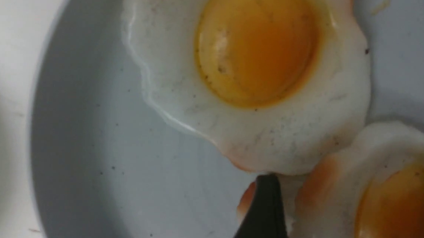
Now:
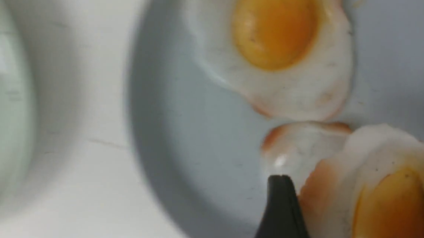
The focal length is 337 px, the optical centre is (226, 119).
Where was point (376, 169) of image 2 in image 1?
moved
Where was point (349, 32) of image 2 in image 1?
[365, 50]
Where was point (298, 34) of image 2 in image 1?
[290, 58]
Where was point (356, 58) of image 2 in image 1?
[375, 86]
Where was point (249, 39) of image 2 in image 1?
[218, 67]
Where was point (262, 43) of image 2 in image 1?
[237, 73]
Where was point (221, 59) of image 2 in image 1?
[179, 96]
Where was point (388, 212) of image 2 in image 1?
moved
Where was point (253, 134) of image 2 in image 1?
[232, 191]
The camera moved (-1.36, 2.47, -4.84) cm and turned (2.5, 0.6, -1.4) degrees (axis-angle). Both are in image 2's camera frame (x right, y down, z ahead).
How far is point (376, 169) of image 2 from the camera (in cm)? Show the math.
Same point in image 1: it moved, so can't triangulate
Estimated depth ≈ 11.1 cm
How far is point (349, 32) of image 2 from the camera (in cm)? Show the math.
Same point in image 1: (365, 50)
Lens distortion: small
Corrected for the turn = (365, 50) rotated by (-2.5, -0.6, 1.4) degrees = (361, 69)
Disparity in y = 69 − 32 = 37 px
Pixels from centre = 69 − 119 = -50 px
Depth = (focal length × move down − pixels from centre × move ahead) ÷ disparity = (337 × 2.47 − (-50) × (-4.84)) ÷ 37 = (832.39 − 242) ÷ 37 = 590.39 ÷ 37 = 16.0 cm
